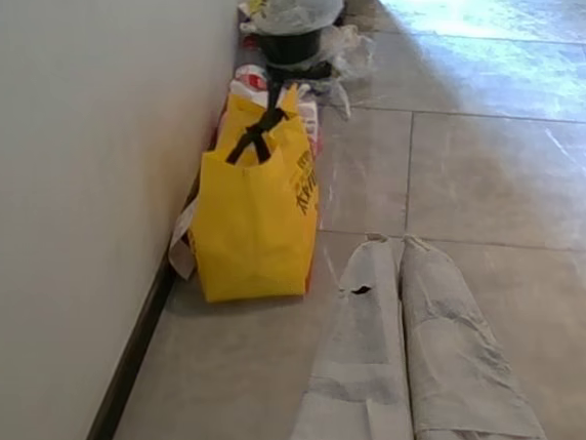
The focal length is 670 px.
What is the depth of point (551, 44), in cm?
163.7
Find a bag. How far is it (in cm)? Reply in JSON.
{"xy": [256, 207], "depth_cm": 87.8}
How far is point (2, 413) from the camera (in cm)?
63.2
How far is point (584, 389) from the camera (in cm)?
91.3
